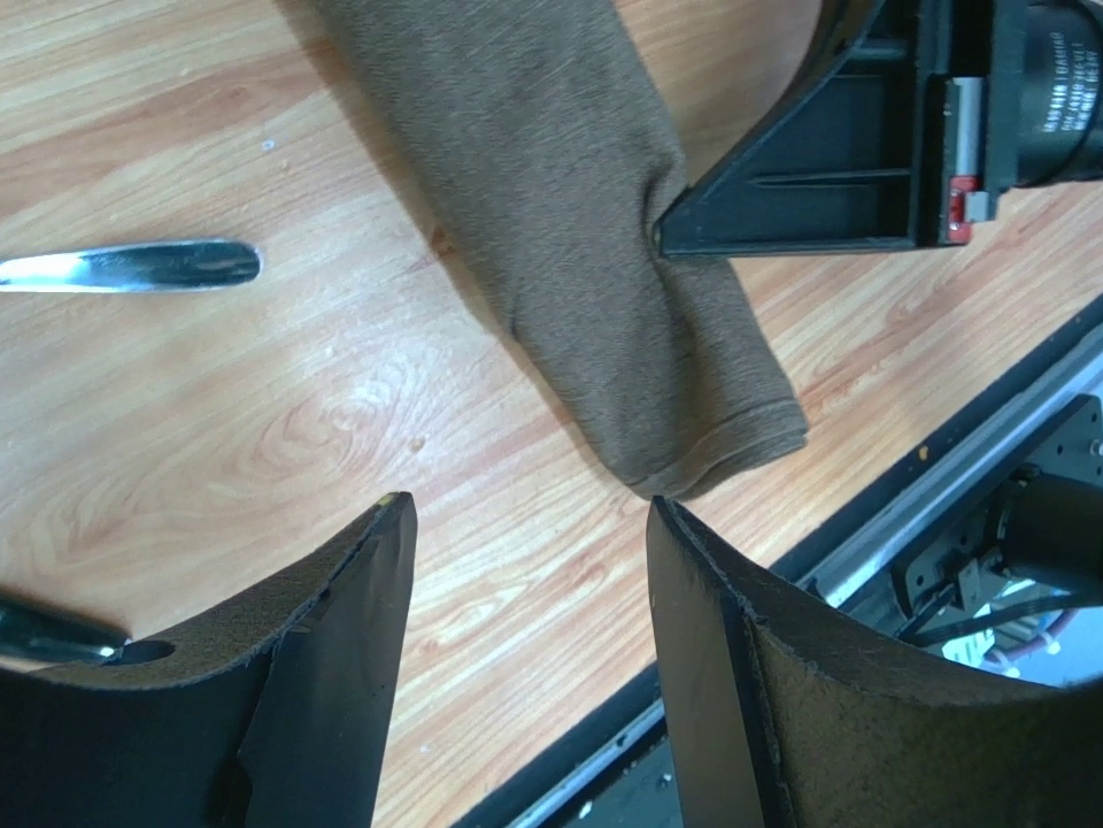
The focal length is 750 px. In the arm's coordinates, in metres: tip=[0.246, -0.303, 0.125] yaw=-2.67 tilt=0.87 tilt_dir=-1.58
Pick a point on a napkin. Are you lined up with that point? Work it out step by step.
Napkin: at (567, 225)
Going straight down, the gripper lands at: (366, 435)
Gap right in the image ≈ 0.068 m
Gap up in the image ≈ 0.071 m
Image right, in the arm's axes = (cos(yaw), sin(yaw)) = (cos(-2.67), sin(-2.67)) = (-0.891, -0.454)
Image up, in the arm's axes = (-sin(yaw), cos(yaw)) = (0.454, -0.891)
Move = gap right × image right + gap up × image up = 0.068 × (-0.891, -0.454) + 0.071 × (0.454, -0.891) = (-0.028, -0.094) m
New position = tip + move = (0.246, -0.303) + (-0.028, -0.094) = (0.218, -0.397) m
Distance to move = √((-0.028)² + (-0.094)²) = 0.098 m
Lined up (within 0.02 m)? 0.098 ≥ 0.02, so no
